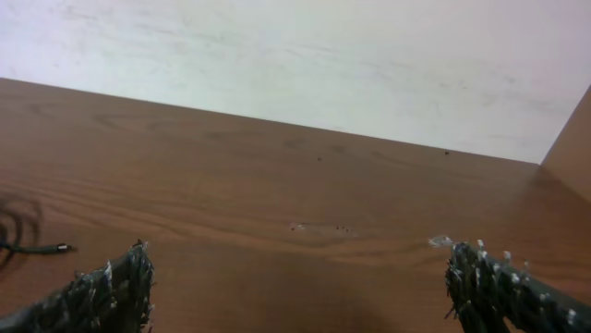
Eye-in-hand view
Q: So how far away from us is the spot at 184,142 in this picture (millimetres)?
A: ~476 millimeters
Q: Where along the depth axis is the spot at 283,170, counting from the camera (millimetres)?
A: ~453 millimeters
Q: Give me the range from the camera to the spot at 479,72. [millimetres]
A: ~544 millimeters
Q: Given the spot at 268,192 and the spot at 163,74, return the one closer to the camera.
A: the spot at 268,192
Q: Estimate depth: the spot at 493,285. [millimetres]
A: ~71 millimeters
